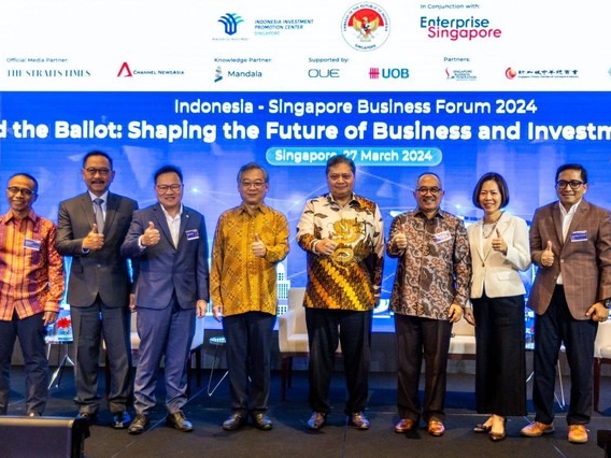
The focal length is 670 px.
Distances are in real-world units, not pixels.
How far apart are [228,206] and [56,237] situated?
2.19 metres

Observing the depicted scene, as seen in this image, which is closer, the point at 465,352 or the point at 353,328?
the point at 353,328

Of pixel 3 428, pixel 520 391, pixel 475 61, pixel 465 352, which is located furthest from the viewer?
pixel 475 61

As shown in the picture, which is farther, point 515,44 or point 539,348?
point 515,44

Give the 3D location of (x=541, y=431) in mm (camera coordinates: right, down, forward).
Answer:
(1304, 1120, 3713)

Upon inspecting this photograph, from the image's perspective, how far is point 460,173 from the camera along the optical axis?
5.62 meters

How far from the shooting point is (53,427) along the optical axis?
103 inches

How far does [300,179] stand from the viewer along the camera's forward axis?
5.70 meters

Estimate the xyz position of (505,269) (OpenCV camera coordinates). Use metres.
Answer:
(1.06, 0.21, 3.56)

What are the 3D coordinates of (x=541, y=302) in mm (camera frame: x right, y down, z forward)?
(1279, 399, 3642)

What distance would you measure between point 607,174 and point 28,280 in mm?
4482

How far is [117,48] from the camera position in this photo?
567 centimetres

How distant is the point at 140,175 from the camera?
5743 mm

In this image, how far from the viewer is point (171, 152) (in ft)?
18.8

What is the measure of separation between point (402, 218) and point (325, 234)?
0.44 meters

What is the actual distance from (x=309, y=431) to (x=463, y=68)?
3291 millimetres

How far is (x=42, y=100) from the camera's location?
5.75m

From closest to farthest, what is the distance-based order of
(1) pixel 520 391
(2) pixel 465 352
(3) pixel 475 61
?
1. (1) pixel 520 391
2. (2) pixel 465 352
3. (3) pixel 475 61

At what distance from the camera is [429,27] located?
5.53 m

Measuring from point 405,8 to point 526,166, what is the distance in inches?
65.1

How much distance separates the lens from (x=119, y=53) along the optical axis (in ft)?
18.6

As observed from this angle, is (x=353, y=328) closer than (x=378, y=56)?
Yes

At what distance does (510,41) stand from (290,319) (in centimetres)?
288
